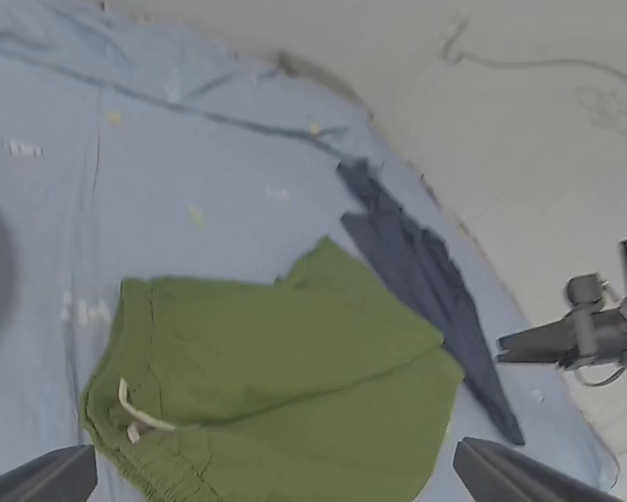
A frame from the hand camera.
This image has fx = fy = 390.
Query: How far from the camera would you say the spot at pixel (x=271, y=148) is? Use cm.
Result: ~81.1 centimetres.
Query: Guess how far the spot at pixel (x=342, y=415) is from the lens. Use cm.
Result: ~40.1 centimetres.
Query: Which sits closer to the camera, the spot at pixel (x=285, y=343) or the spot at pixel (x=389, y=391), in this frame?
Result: The spot at pixel (x=285, y=343).
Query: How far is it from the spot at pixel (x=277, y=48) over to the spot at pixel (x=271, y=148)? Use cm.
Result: ~115.2 centimetres.
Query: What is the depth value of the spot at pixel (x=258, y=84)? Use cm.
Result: ~87.9 centimetres.
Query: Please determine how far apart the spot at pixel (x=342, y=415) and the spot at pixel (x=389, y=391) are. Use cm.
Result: ~9.4 centimetres.
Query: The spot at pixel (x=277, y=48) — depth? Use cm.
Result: ~170.3 centimetres.
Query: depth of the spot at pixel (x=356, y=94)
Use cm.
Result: ~182.4 centimetres.
